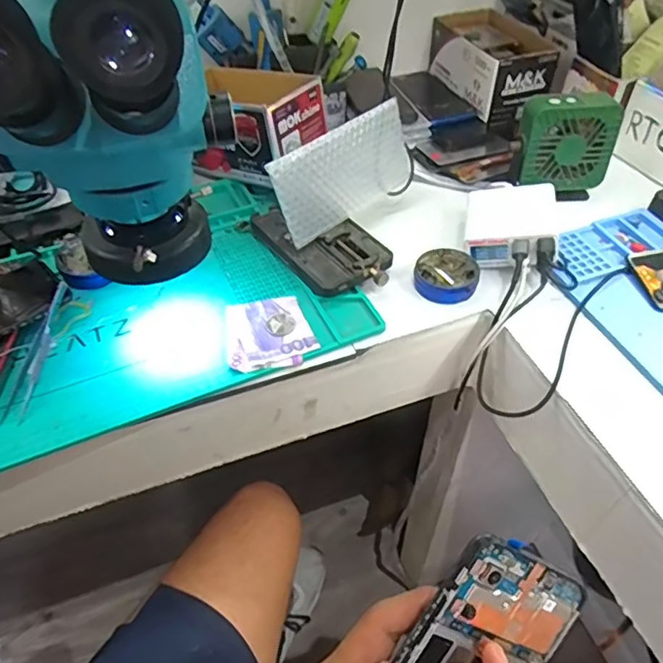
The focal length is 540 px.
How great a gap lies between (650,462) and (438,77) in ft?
2.125

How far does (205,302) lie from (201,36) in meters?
0.367

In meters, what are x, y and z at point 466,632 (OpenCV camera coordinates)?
(0.062, 0.138, 0.249)

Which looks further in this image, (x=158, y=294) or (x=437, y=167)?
(x=437, y=167)

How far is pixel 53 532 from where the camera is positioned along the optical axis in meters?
1.134

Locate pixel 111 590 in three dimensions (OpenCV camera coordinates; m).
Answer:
(-0.431, 0.506, 1.063)

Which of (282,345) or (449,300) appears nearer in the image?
(282,345)

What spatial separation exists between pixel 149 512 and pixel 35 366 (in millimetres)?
842

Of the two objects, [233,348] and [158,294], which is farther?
[158,294]

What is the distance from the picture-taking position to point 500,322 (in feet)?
1.643

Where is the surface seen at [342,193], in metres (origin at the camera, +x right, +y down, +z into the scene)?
(0.012, -0.143, 0.562)

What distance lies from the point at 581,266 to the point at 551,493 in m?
0.222

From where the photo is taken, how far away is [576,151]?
0.597m

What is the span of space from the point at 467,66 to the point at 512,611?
73.4 cm

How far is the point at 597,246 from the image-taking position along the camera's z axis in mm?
565

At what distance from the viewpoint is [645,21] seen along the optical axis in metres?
0.722

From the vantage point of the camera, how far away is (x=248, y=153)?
601mm

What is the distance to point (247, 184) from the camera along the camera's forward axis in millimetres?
643

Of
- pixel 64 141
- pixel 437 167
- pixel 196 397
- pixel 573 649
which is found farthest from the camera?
pixel 573 649

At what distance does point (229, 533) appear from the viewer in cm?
58.0

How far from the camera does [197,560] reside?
0.559m

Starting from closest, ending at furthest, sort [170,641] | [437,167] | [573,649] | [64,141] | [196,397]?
1. [64,141]
2. [196,397]
3. [170,641]
4. [437,167]
5. [573,649]

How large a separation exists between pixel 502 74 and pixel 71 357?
615 mm
